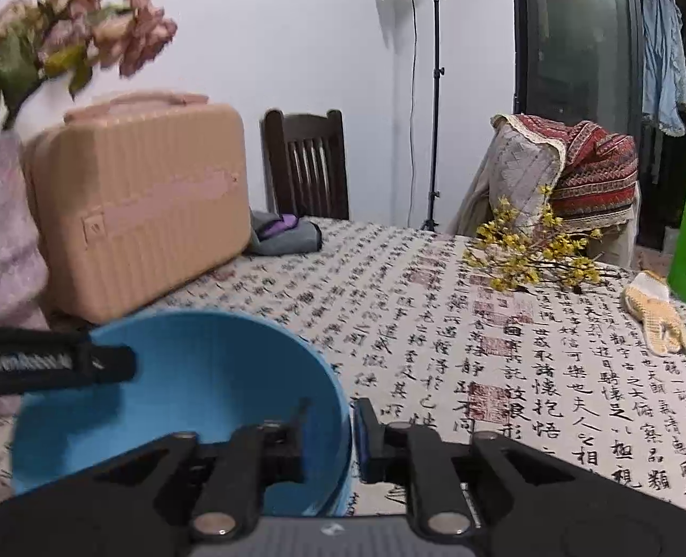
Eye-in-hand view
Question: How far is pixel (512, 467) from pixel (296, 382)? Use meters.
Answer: 0.121 m.

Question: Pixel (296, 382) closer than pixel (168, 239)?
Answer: Yes.

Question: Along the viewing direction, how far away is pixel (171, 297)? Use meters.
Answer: 0.499 m.

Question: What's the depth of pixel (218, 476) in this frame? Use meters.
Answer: 0.068 m.

